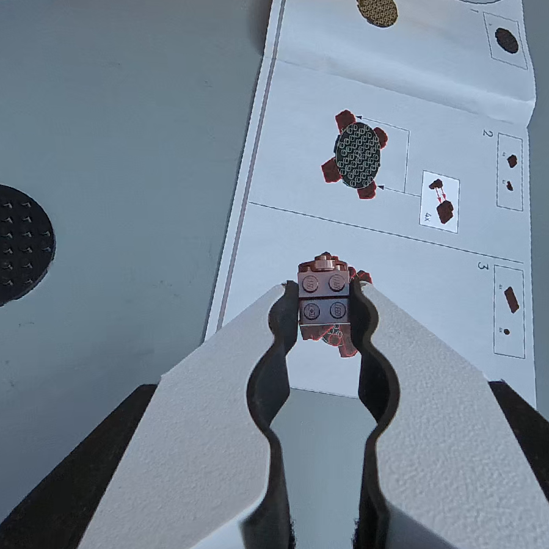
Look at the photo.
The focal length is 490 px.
Work out whether point x=34, y=18 or point x=171, y=525 is the more distant one.
Point x=34, y=18
Can you estimate how far point x=543, y=310 is from point x=34, y=18? (in cm)
32.8 cm
From the camera's viewpoint, is point x=547, y=527 closer in than point x=157, y=88? Answer yes or no.
Yes
Report the depth value at point x=183, y=262. (in cm)
25.7 cm
In this photo, does point x=418, y=211 lie less than 50 cm from the point the shot was taken from? Answer yes or no.
Yes
how far point x=157, y=88 from point x=547, y=527
(in cm)
29.1 cm
how far away is point x=543, y=310 from the camera in this shot
(in cm)
26.8 cm
